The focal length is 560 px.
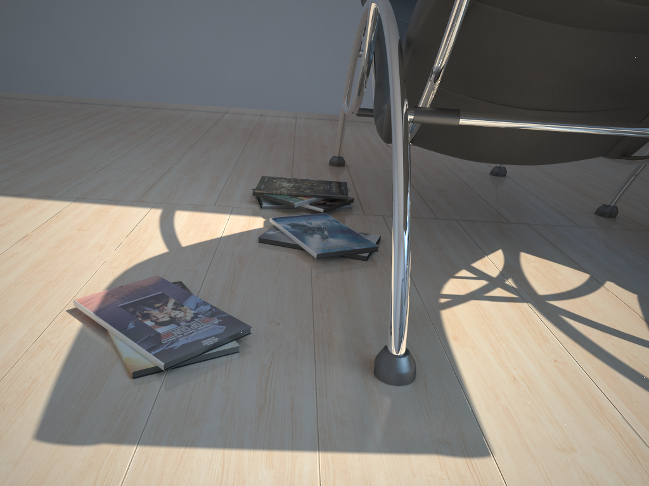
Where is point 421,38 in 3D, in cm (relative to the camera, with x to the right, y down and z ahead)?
(19, -41, 112)

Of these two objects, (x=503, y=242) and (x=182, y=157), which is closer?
(x=503, y=242)

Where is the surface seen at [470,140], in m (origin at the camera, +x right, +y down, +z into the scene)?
(0.38, -0.26, 1.45)

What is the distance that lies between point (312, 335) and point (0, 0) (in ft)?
12.4

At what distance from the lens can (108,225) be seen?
1603 mm

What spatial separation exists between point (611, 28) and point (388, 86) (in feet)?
2.41

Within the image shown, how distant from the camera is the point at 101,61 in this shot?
385cm

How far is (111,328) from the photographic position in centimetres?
102

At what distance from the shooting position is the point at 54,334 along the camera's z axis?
1029 mm

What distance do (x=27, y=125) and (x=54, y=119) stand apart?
10.4 inches

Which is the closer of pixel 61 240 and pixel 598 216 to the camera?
pixel 61 240

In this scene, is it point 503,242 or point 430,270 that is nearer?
point 430,270

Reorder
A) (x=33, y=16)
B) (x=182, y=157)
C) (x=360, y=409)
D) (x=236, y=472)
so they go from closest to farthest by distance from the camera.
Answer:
(x=236, y=472), (x=360, y=409), (x=182, y=157), (x=33, y=16)

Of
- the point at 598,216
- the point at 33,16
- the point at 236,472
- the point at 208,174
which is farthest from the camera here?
the point at 33,16

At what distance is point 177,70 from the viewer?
3893 millimetres

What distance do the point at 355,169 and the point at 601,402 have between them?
172 cm

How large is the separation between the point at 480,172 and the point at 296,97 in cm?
175

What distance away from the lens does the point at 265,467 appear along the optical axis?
29.5 inches

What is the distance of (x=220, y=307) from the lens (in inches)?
46.2

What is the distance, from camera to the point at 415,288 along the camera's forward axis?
1.34 metres

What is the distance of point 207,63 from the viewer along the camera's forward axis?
3.88 meters

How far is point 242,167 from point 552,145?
4.44 ft

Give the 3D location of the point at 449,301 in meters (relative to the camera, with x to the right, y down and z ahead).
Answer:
(0.29, 0.13, 1.28)
